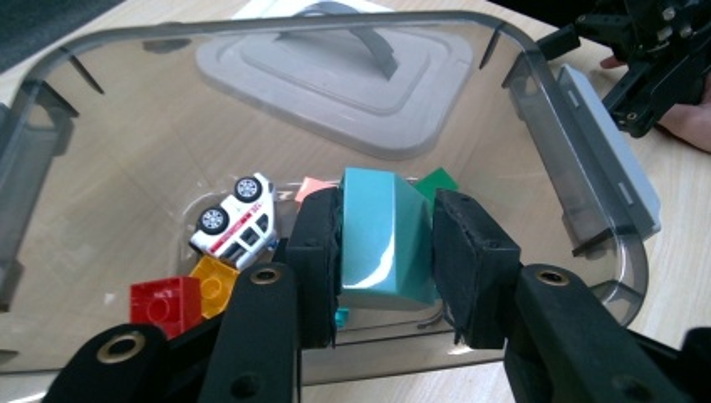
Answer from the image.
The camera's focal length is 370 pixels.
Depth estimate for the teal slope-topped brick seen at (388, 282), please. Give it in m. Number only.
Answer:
0.086
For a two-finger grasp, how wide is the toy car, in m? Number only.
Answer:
0.052
